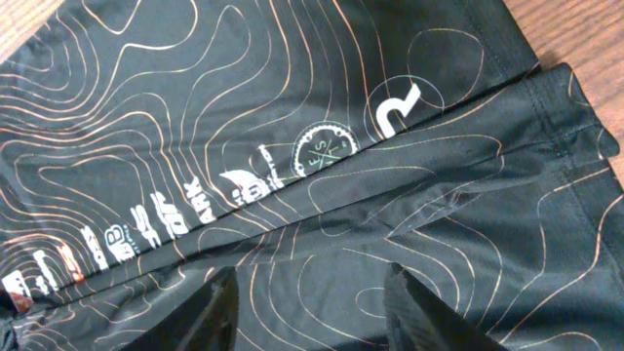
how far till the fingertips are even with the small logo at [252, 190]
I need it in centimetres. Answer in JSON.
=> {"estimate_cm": 11.8}
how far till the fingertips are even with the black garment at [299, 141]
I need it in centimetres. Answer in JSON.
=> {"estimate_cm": 12.0}
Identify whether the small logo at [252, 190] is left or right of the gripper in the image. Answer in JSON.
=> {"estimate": "left"}
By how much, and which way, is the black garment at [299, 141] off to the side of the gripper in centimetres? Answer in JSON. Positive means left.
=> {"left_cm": 0.7}
